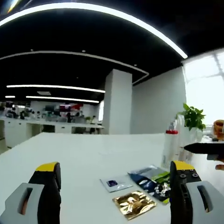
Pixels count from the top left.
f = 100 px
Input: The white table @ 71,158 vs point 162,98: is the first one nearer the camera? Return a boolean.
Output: True
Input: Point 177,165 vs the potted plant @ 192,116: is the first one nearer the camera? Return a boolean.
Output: True
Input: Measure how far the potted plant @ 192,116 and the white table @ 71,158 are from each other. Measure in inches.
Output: It comes to 39.9 inches.
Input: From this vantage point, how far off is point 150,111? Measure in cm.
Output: It's roughly 308.4 centimeters from the lens.
